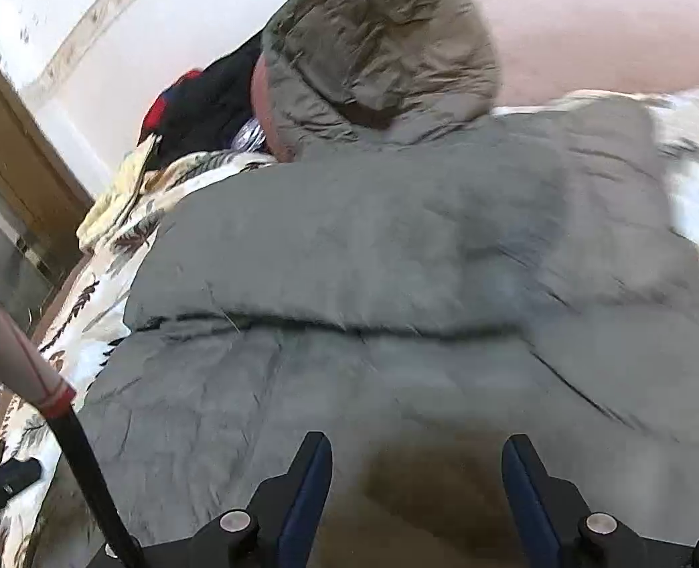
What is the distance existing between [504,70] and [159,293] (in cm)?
45.6

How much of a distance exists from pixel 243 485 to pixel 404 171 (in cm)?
21.1

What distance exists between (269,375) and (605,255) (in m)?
0.21

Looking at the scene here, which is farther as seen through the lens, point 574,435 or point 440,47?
point 440,47

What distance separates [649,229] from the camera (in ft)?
0.59

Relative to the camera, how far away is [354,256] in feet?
0.78

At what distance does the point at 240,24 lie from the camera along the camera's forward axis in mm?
766

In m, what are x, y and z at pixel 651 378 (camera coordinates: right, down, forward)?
(0.126, 0.037, 0.136)

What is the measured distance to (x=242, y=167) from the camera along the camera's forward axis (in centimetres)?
64.4

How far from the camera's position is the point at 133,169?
0.81 meters

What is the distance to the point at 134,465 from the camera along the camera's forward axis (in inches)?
10.09

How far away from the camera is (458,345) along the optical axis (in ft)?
0.66

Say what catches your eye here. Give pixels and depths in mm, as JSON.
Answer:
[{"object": "grey hooded puffer jacket", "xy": [422, 274], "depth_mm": 207}, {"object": "pink bolster", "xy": [610, 20], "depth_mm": 348}]

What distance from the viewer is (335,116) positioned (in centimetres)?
45.6

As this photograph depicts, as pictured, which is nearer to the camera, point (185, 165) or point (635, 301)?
point (635, 301)

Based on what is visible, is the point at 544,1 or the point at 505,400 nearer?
the point at 505,400

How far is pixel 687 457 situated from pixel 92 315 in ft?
2.42

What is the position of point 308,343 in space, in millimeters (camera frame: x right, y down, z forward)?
(-26, 37, 259)
